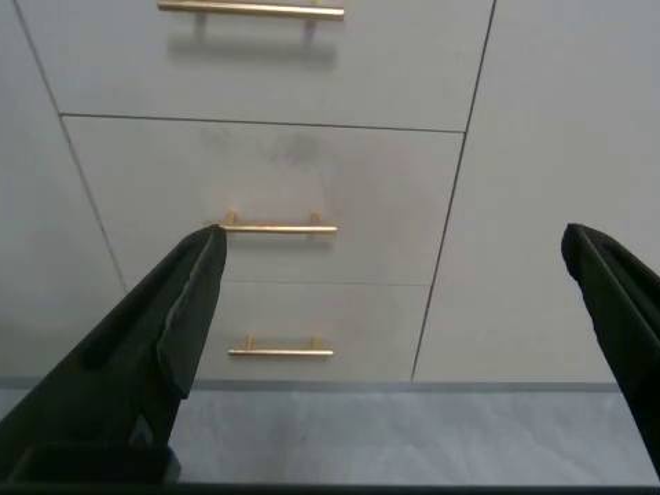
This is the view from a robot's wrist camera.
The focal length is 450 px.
Input: Which is at a greater distance from the camera, pixel (406, 347) or pixel (539, 48)?
A) pixel (539, 48)
B) pixel (406, 347)
Output: B)
Input: How far off is pixel (406, 347) from pixel (564, 58)?
A) 43.0 cm
B) 21.7 cm
Output: A)
Input: Figure out whether pixel (561, 473) or pixel (138, 156) is nearer the camera.
A) pixel (561, 473)
B) pixel (138, 156)
Output: B)
Input: how far away is pixel (59, 314) from the camera in this shot
A) 30.3 cm
B) 64.1 cm
Output: B)
